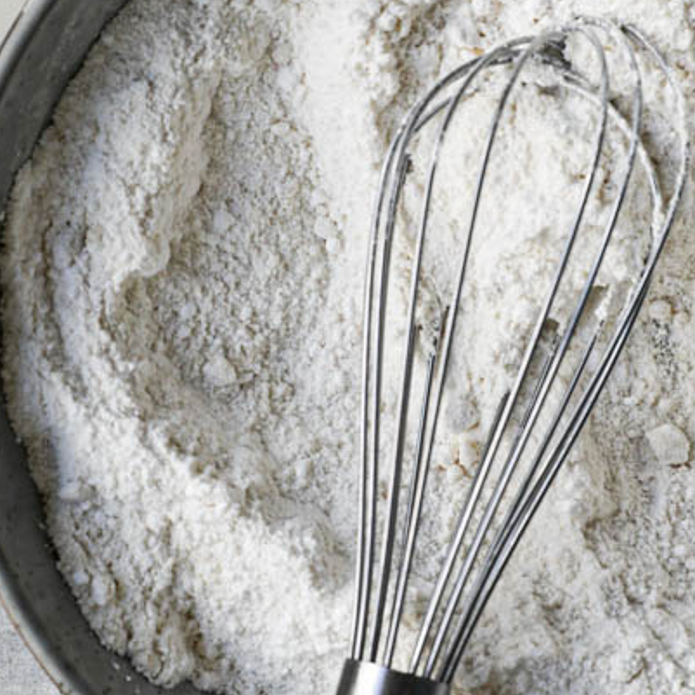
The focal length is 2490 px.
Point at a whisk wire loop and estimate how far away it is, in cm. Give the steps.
Position in the image: (543, 350)
Endpoints: (387, 662), (593, 26)
Size in pixels = sqrt((593 - 387)^2 + (662 - 26)^2) = 669 px
Physical size: about 13.5 cm
Depth = focal length * physical size / size in pixels = 2490 * 13.5 / 669 = 50.2 cm
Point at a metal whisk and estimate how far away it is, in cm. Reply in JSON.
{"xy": [435, 555], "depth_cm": 51.2}
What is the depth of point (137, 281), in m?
0.504
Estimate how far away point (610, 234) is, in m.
0.494
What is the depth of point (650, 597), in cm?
51.2
